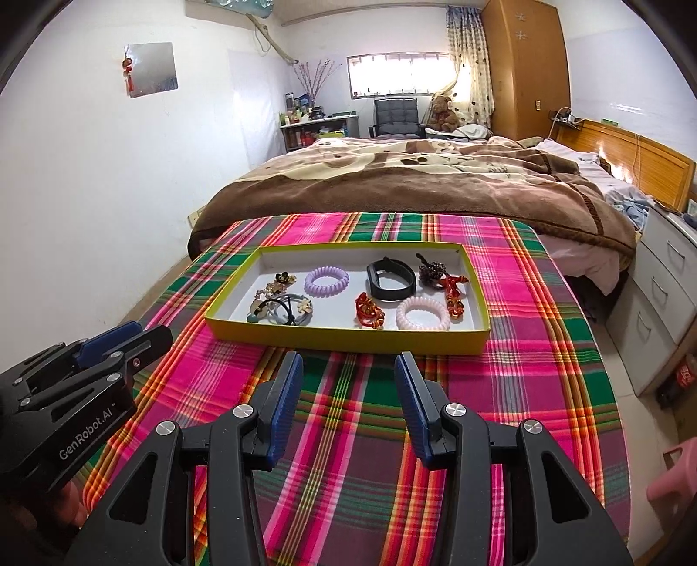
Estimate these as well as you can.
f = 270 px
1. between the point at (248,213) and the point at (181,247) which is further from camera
Of the point at (248,213) and the point at (181,247), the one sitting further away is the point at (181,247).
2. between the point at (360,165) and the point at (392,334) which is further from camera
Of the point at (360,165) and the point at (392,334), the one sitting further away is the point at (360,165).
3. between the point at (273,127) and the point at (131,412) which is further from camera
Of the point at (273,127) and the point at (131,412), the one sitting further away is the point at (273,127).
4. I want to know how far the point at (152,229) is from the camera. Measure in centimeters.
The distance between the lens and the point at (152,229) is 123.6 cm.
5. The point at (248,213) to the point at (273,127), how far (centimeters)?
distance from the point at (248,213) to the point at (273,127) is roughly 201.1 cm
